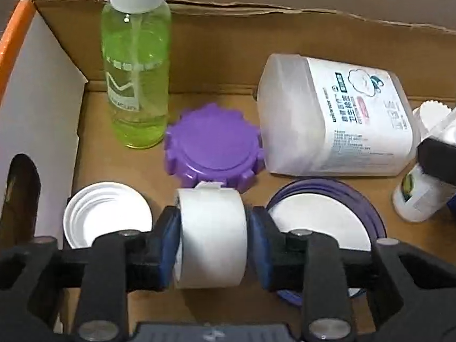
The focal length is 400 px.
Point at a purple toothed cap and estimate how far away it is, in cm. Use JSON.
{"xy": [210, 145], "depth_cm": 20.3}
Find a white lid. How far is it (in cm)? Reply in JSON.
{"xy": [98, 209], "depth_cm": 17.6}
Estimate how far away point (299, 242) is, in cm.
10.2
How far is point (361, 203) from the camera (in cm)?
20.4
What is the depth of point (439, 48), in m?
0.24
